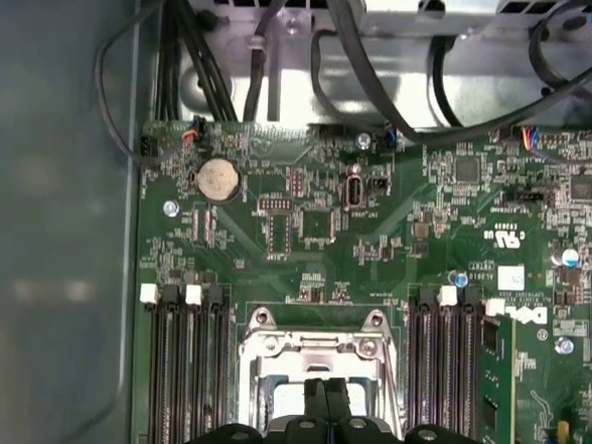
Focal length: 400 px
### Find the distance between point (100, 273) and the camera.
17.0 cm

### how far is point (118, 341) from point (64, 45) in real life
12.7 cm

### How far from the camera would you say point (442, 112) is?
20.9 cm

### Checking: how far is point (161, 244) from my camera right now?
20.0 cm

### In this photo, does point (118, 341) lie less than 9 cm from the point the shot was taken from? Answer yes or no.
No

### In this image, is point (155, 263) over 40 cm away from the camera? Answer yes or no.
No

